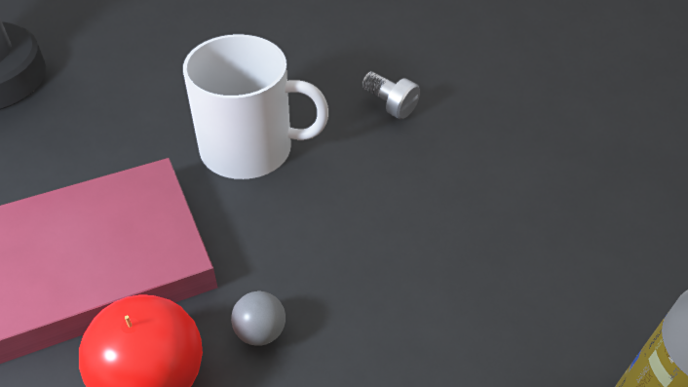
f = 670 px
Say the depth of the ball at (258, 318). The depth of the ball at (258, 318) is 47.9 cm.
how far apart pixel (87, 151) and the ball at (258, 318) Measured point to point, pixel (87, 151) and the ball at (258, 318) are 27.3 cm apart.
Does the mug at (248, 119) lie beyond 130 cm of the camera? no
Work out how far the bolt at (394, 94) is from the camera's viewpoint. The bolt at (394, 94) sits 65.4 cm from the camera.
